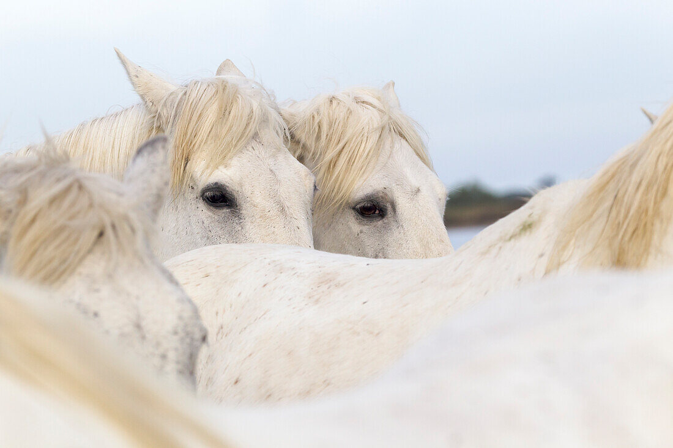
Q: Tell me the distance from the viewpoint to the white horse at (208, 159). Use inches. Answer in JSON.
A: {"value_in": 81.4}
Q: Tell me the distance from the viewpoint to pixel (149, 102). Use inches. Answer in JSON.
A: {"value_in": 85.1}
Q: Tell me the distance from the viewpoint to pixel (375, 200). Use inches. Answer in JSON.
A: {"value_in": 88.6}
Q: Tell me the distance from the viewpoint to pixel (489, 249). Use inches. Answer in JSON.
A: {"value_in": 58.7}
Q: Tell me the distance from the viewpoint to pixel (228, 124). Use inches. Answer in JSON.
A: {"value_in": 82.2}
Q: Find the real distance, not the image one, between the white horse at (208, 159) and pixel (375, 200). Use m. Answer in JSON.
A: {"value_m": 0.408}
